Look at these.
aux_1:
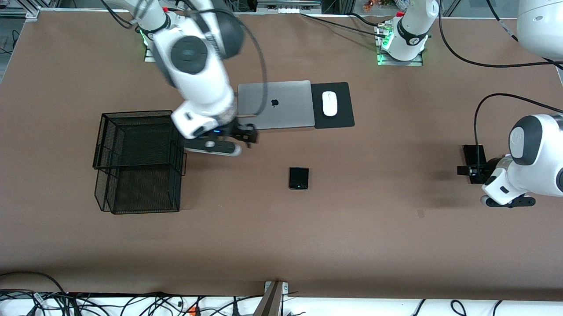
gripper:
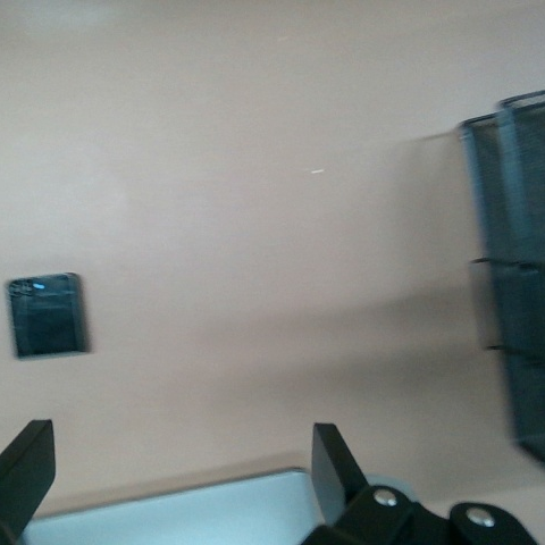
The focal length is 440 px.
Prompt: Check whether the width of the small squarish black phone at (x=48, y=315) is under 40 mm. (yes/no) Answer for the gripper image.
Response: No

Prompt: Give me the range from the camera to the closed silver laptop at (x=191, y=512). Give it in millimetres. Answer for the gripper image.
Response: About 452 mm.

